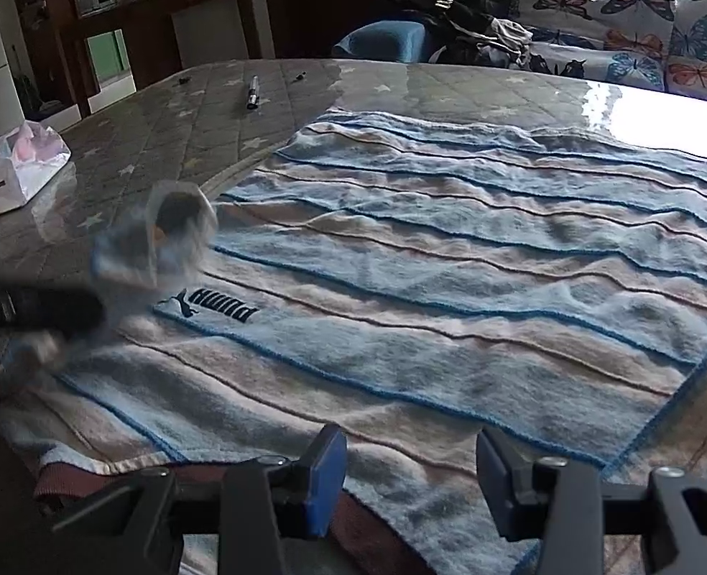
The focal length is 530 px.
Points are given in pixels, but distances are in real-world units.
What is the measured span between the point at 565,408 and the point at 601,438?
0.063 feet

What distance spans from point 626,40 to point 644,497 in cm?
190.1

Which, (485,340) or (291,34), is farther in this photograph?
(291,34)

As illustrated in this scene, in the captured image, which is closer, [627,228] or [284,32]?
[627,228]

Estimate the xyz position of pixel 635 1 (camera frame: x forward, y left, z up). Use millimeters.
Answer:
(1453, -934, 1003)

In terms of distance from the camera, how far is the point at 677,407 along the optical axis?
168mm

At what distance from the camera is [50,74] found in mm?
3761

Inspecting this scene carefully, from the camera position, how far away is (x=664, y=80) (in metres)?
1.438

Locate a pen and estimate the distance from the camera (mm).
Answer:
(252, 92), 601 mm

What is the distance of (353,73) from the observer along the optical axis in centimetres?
63.9

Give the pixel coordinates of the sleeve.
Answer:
(151, 241)

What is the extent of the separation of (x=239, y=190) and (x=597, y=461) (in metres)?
0.314

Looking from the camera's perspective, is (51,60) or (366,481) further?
(51,60)

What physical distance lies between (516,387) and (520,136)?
0.893ft

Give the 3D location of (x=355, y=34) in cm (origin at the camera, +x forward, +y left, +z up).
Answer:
(152.2, 1.0, 78.2)

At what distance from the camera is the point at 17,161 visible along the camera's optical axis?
0.468 m

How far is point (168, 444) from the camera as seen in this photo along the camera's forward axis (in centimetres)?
20.5

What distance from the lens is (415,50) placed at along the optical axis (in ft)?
4.953

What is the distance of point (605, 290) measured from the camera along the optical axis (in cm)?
24.2
